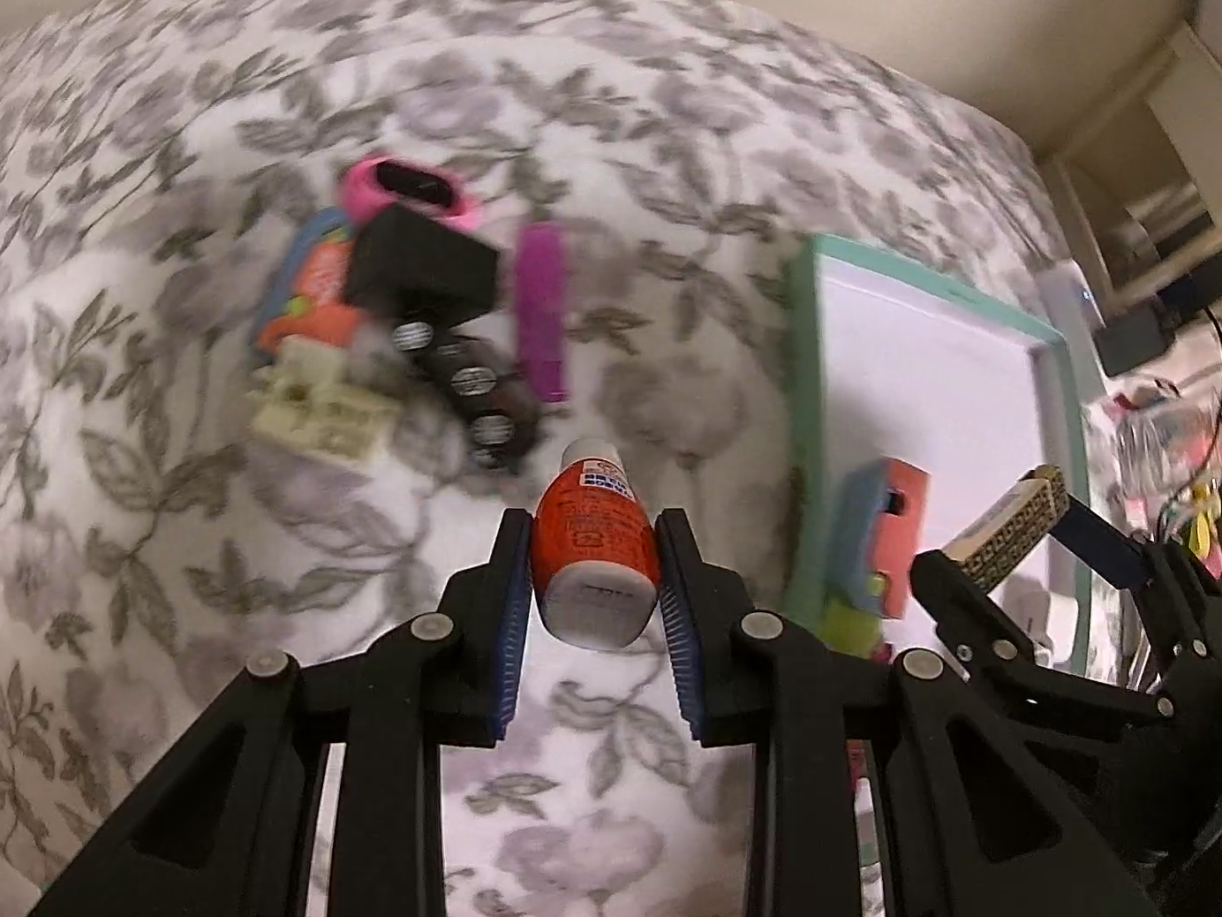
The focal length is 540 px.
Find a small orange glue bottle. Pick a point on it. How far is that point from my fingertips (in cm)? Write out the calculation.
Where the fingertips would meet: pixel (587, 527), depth ≈ 13.1 cm
Small orange glue bottle: pixel (596, 544), depth ≈ 9.8 cm
Ahead = object depth - fingertip depth = 9.8 - 13.1 = -3.3 cm
Right of the fingertips ≈ 0.2 cm
Down from the fingertips ≈ -0.5 cm
Distance = sqrt(ahead^2 + right^2 + down^2) = sqrt((-3.3)^2 + 0.2^2 + (-0.5)^2) = 3.3 cm
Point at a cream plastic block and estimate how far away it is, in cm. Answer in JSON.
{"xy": [318, 411], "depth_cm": 15.7}
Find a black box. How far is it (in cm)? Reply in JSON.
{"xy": [424, 261], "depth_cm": 17.2}
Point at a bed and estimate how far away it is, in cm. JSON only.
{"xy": [150, 274], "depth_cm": 19.7}
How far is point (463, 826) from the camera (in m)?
0.15
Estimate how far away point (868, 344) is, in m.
0.25
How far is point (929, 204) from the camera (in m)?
0.31
